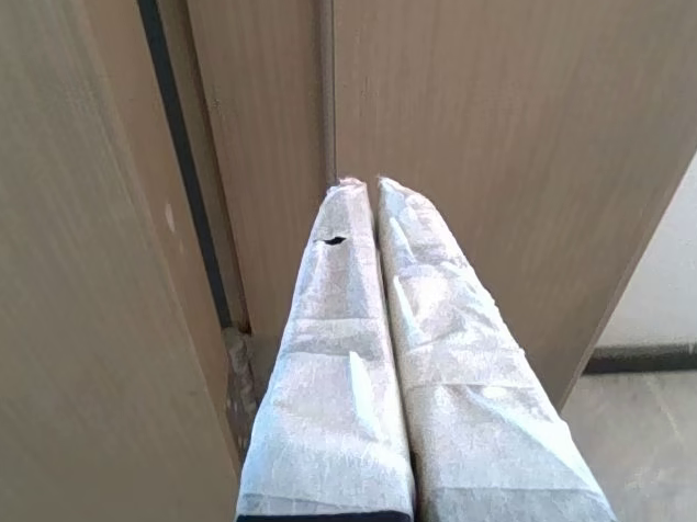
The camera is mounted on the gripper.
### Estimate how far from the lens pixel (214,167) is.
36.7 cm

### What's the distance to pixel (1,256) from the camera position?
30.3 cm

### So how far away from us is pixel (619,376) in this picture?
87.1 cm

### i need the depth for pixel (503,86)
32.2 cm

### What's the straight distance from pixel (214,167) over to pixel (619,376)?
66.2 cm

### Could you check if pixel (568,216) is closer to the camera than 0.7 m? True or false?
true

